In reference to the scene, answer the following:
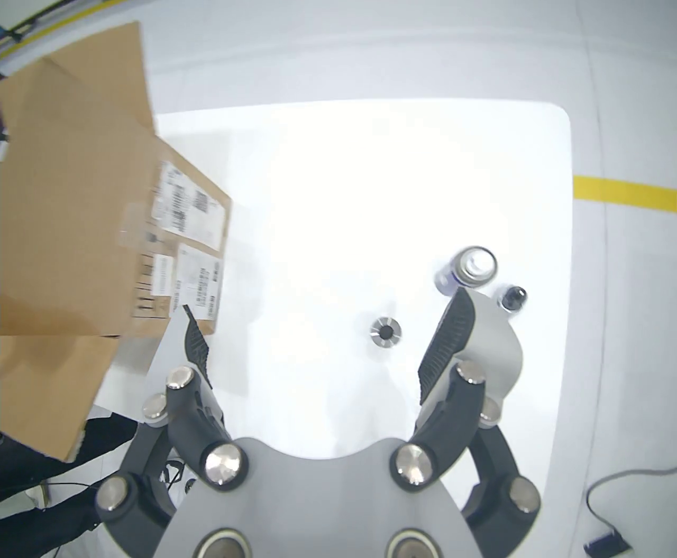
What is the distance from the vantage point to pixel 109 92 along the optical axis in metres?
0.28

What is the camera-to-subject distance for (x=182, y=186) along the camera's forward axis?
329 millimetres

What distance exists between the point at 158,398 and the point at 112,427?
130.8cm

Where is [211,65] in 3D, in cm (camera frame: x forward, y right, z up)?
(138.1, -69.5, 124.9)

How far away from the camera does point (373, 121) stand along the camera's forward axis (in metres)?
0.41

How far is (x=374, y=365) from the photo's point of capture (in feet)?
1.18

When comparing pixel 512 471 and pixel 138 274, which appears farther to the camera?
pixel 138 274

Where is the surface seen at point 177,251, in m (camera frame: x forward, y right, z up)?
(0.330, -0.201, 0.038)

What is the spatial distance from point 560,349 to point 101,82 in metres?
0.65

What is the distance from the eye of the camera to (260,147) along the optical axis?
0.44m

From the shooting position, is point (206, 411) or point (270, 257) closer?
point (206, 411)

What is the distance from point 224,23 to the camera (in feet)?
4.69

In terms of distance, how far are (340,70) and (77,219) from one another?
1.37 meters

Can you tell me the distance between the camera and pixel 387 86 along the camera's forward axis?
3.582 ft

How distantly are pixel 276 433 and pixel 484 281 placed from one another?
346 mm

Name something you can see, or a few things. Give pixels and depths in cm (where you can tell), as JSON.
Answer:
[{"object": "metal ring", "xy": [385, 333]}, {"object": "small can", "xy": [473, 267], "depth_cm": 25.1}]

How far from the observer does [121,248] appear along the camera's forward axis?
25.9 centimetres

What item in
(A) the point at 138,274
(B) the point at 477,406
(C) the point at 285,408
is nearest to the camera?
(B) the point at 477,406
